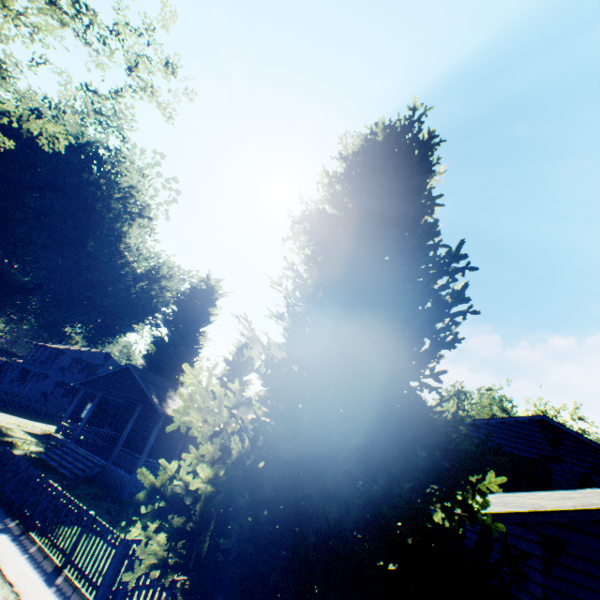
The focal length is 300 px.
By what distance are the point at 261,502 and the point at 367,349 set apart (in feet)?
10.8

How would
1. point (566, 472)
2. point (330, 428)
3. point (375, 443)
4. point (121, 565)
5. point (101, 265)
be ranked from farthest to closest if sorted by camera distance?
point (101, 265)
point (566, 472)
point (121, 565)
point (330, 428)
point (375, 443)

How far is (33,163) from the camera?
87.0ft

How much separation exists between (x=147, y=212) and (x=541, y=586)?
1442 inches

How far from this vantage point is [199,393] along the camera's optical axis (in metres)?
6.04

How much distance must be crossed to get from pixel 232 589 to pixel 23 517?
31.2 ft

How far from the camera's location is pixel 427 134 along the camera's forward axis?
9305mm

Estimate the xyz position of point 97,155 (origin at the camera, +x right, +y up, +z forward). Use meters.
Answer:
(-19.06, 13.60, 28.17)

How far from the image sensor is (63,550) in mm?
8328

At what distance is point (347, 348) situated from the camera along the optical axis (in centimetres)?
611

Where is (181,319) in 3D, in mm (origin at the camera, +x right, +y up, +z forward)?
(-12631, -2047, 31953)

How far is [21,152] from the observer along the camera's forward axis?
24.4 metres

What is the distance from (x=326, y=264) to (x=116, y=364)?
50373 mm

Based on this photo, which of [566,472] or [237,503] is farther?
[566,472]

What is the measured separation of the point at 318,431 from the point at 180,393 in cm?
334

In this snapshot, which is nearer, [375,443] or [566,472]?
[375,443]

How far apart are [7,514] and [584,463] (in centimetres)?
2452

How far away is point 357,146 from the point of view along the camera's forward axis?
920 cm

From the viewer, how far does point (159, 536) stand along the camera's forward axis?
20.1 feet

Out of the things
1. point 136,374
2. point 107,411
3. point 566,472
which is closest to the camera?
point 566,472

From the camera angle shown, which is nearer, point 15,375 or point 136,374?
point 136,374

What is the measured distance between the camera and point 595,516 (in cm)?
628

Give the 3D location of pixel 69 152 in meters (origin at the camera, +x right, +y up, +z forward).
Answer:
(-20.88, 13.40, 27.22)
